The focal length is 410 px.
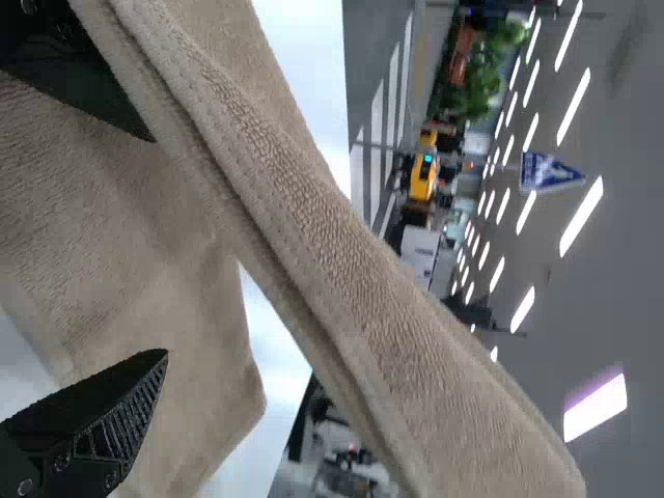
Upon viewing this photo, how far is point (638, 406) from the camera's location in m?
3.094

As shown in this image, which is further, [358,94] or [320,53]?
[358,94]

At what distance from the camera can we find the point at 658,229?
3349 mm

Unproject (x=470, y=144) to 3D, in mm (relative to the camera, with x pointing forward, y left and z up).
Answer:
(10417, -3568, 2574)

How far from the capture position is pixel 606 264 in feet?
13.581

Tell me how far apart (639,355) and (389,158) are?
4.489m

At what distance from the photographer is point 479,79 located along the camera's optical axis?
33.348 ft

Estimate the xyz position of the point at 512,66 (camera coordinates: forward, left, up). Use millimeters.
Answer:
(10089, -4510, 4453)

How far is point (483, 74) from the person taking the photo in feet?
33.281

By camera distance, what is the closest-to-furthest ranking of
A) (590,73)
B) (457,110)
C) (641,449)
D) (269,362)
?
(269,362) < (641,449) < (590,73) < (457,110)

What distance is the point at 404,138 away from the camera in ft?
23.663

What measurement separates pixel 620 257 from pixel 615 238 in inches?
11.45

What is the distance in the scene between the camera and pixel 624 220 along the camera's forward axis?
13.029 feet

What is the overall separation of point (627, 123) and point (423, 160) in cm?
326.8

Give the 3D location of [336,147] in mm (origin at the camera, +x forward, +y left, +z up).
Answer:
(633, -8, 151)

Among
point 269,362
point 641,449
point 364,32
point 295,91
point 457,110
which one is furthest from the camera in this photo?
point 457,110

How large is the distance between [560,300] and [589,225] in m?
1.016

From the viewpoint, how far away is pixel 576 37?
6.726 meters

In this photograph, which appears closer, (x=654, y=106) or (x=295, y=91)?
(x=295, y=91)

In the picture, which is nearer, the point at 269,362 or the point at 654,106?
the point at 269,362

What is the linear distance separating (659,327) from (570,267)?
2104 mm

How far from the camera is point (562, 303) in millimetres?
5035

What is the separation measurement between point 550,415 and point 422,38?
19.513 ft
